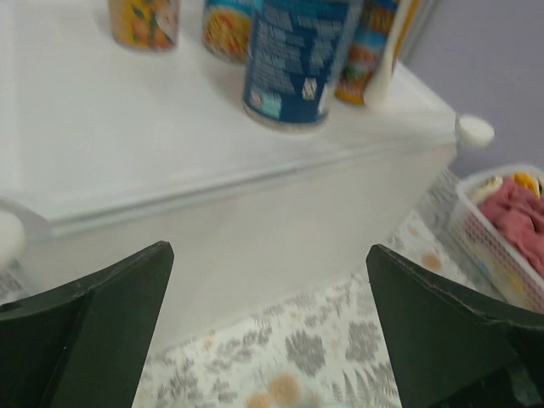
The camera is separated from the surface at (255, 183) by 24.0 cm.
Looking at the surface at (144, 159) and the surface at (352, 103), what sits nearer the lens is the surface at (144, 159).
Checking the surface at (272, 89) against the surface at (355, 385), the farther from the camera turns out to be the surface at (355, 385).
